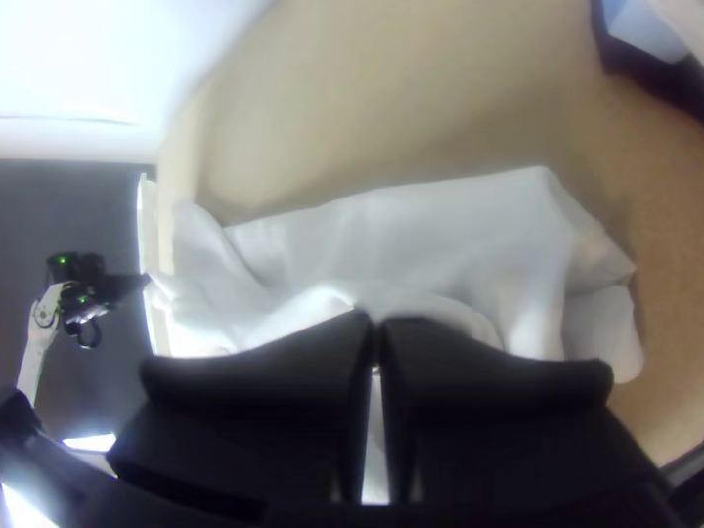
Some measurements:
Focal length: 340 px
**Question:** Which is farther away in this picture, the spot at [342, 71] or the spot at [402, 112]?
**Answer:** spot at [342, 71]

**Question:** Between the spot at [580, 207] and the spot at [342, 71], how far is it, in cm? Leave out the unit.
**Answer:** 19.0

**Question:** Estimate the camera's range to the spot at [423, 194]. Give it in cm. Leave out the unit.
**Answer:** 15.5

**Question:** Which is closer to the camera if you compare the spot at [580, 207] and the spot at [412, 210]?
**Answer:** spot at [580, 207]

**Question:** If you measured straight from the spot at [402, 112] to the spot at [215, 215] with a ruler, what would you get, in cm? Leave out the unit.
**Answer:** 27.4

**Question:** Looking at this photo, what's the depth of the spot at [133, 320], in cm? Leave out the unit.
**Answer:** 137.8

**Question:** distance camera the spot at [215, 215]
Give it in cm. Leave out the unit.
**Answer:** 37.7

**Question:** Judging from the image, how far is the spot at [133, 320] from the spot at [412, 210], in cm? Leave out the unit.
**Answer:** 167.3

